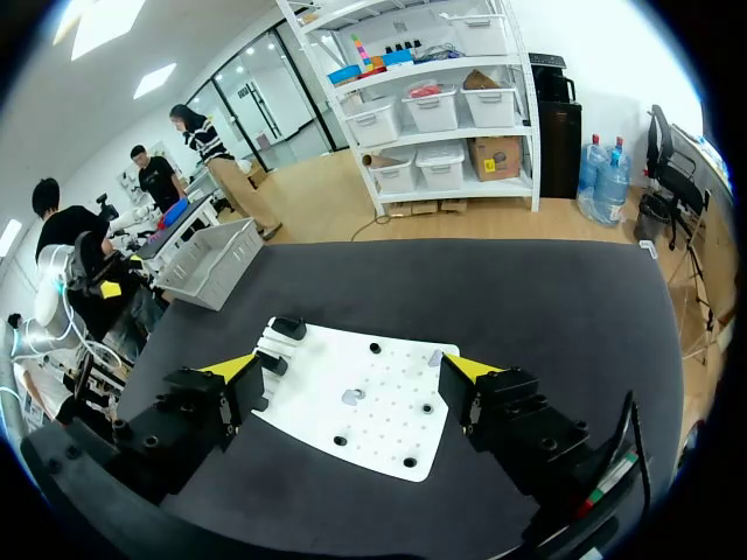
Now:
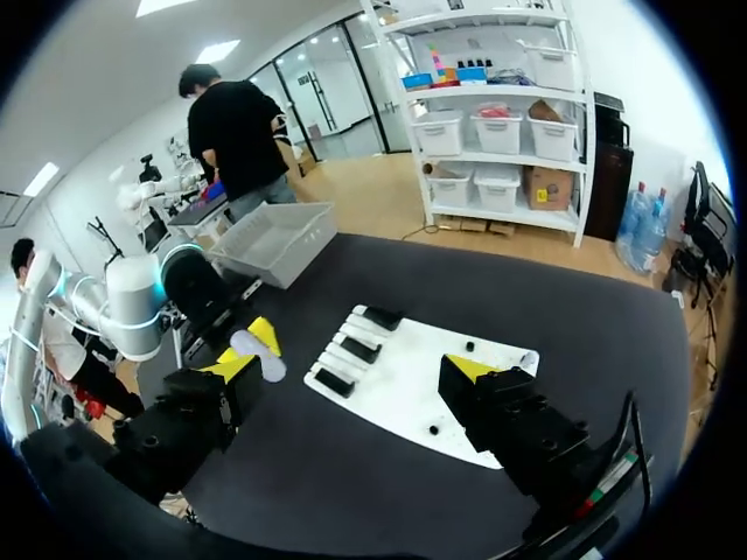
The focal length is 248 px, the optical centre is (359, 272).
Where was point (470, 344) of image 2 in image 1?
[375, 345]
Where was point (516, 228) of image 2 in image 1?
[468, 202]
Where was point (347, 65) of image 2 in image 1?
[283, 71]
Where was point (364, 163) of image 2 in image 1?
[313, 165]
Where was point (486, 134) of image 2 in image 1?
[420, 115]
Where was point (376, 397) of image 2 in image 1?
[290, 408]
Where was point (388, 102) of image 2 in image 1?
[327, 100]
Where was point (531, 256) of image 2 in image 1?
[488, 228]
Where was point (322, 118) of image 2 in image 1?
[266, 127]
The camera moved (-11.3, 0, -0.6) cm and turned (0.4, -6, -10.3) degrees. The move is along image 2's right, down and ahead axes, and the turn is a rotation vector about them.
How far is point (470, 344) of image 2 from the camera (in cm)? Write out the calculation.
In image 1: (375, 345)
Lens distortion: too large to triangulate
Depth by eye ≈ 28.9 cm
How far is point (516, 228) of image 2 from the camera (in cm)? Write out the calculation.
In image 1: (468, 202)
Lens distortion: too large to triangulate
Depth by eye ≈ 149.0 cm
